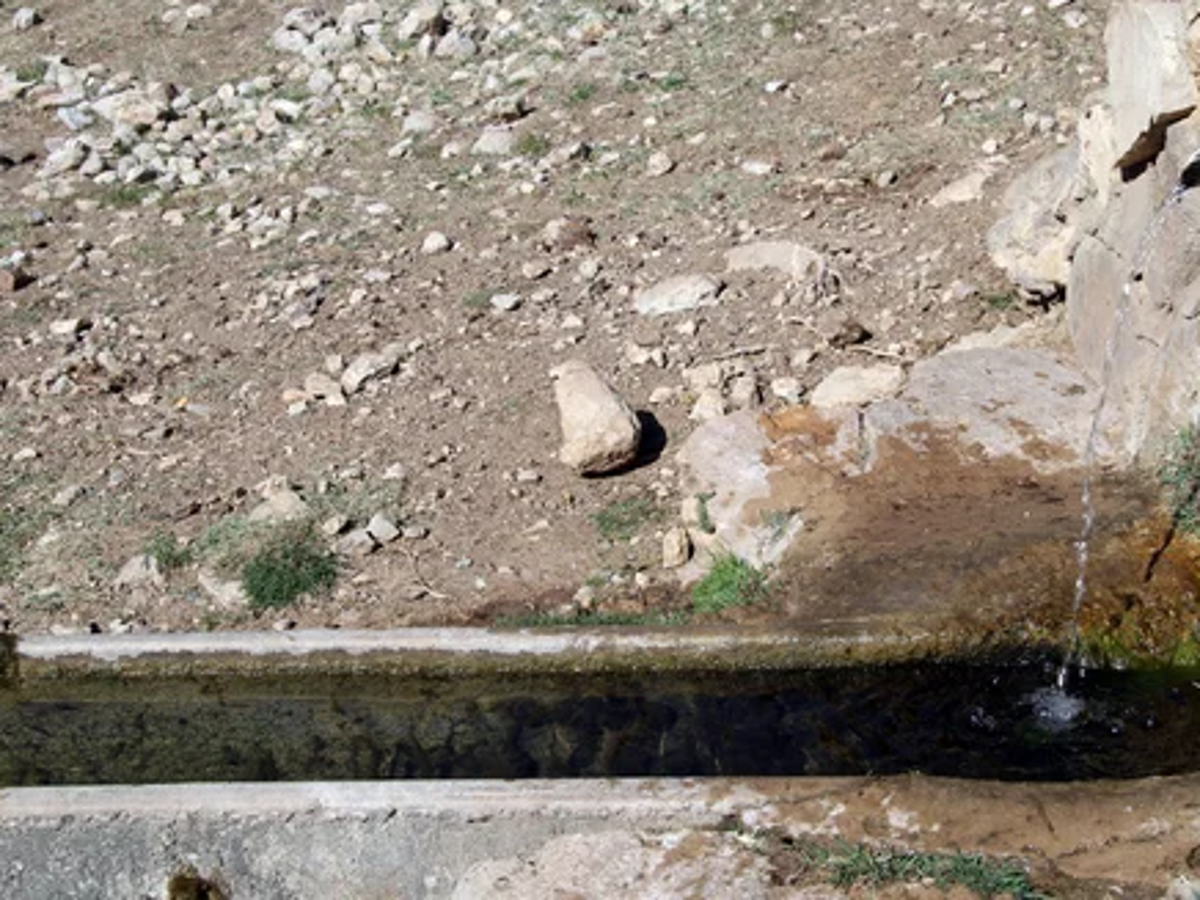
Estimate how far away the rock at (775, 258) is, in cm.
764.1
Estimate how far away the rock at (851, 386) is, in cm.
678.1
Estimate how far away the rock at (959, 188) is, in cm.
796.1
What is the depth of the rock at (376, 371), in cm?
729.9
